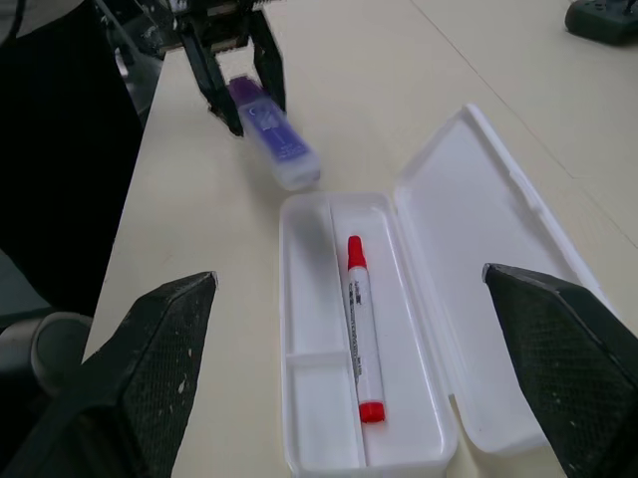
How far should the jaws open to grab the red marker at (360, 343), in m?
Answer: 0.015m.
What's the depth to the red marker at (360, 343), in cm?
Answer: 22.9cm.
